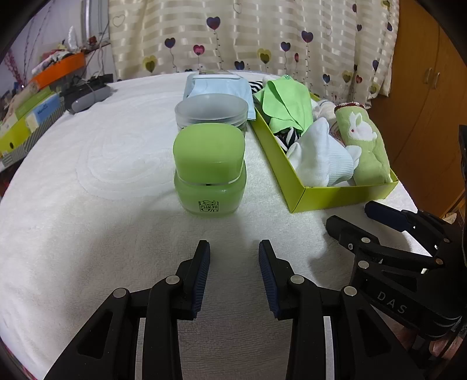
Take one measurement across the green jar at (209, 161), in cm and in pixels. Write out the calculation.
Physical size: about 6.8 cm
Edge pixels: (208, 123), (211, 214)
Size in pixels = sqrt((211 - 208)^2 + (214 - 123)^2) = 91 px
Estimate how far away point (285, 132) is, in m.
0.180
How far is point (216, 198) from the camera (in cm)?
12.2
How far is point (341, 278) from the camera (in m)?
0.114
